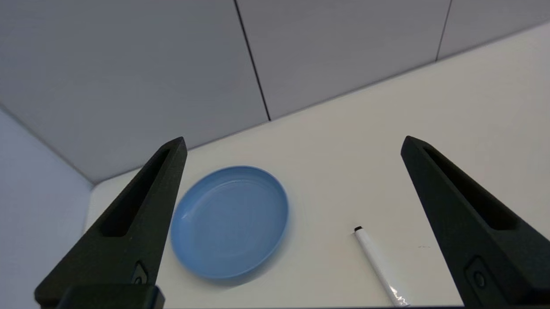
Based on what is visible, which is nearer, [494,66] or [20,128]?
[20,128]

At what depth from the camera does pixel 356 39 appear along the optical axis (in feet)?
1.815

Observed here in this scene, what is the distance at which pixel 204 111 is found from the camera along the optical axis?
573 mm

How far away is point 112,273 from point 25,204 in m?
0.529

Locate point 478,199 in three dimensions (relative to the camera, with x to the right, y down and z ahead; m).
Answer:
(0.061, 0.013, 0.084)

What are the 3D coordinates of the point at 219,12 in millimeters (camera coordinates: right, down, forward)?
(-87, -225, 452)

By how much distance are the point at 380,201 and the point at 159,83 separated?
42.6 centimetres

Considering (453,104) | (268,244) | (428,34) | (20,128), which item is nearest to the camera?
(268,244)

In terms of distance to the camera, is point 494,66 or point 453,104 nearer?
point 453,104

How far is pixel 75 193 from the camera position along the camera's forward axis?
0.561 m

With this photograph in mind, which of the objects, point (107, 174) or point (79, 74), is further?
point (107, 174)

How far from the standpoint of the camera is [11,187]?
43.4cm

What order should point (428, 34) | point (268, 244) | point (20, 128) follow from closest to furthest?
1. point (268, 244)
2. point (20, 128)
3. point (428, 34)

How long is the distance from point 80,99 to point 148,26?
0.589ft

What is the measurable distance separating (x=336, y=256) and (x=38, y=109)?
54.3 cm

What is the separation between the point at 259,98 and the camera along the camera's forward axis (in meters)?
0.586

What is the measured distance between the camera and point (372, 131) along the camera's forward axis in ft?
1.812

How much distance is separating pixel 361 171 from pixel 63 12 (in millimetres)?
511

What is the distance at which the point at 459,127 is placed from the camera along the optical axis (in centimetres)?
51.5

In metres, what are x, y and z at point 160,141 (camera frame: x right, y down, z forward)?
(-0.237, -0.027, 0.594)

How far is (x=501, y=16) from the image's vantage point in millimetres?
611

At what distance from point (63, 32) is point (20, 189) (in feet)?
0.831

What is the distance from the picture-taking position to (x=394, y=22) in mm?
550
